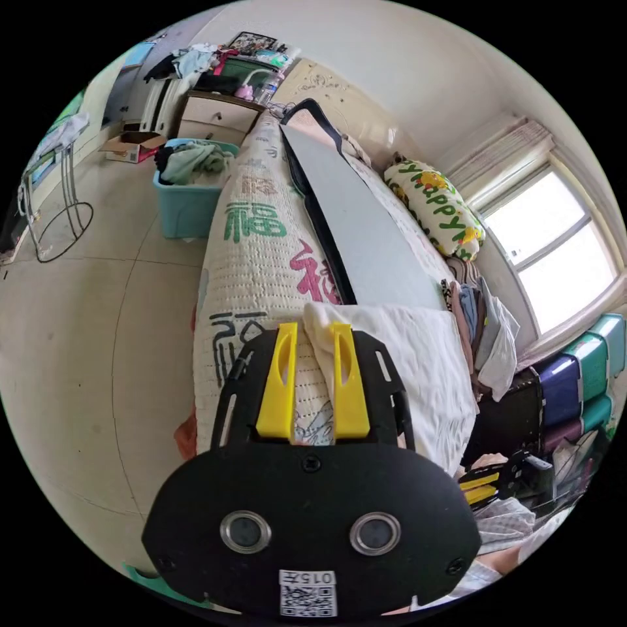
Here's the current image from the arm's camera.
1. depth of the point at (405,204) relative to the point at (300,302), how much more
About 115.7 centimetres
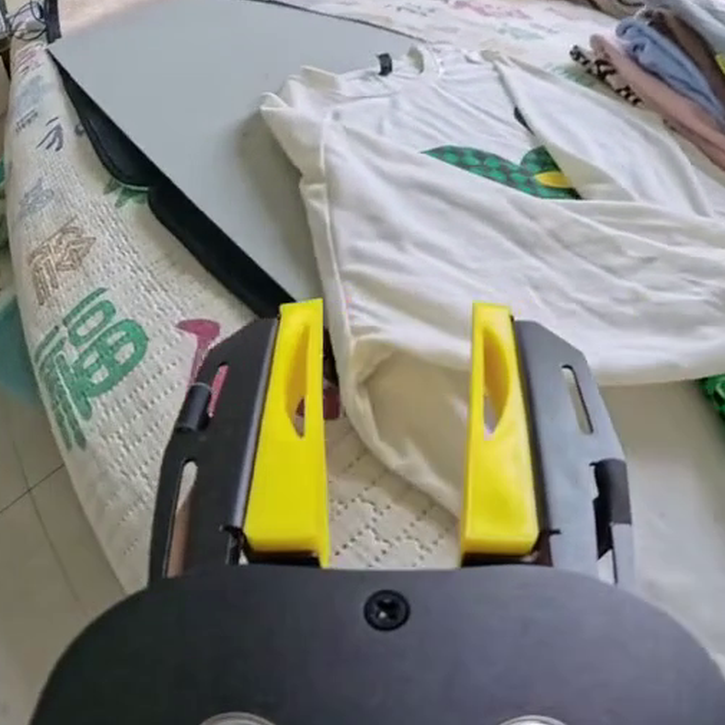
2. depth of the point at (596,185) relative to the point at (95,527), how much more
About 8.0 centimetres
